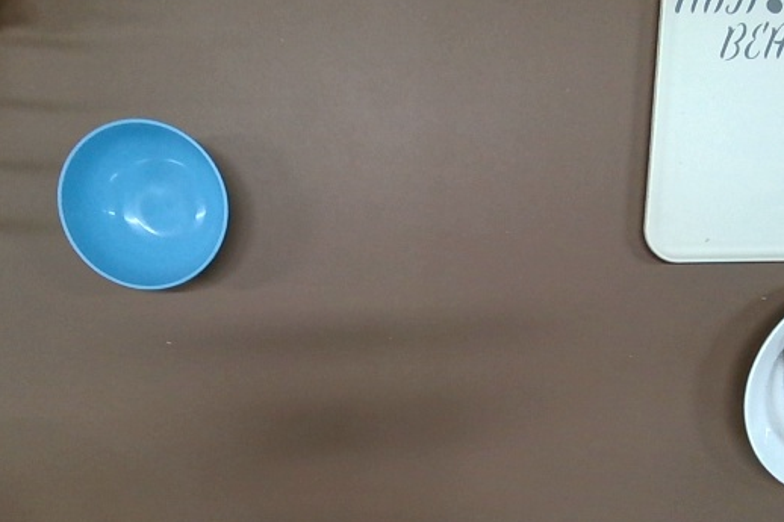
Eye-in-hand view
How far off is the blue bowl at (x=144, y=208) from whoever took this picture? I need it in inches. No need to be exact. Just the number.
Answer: 20
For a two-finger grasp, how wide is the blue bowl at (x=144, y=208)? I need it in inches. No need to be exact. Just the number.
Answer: 5
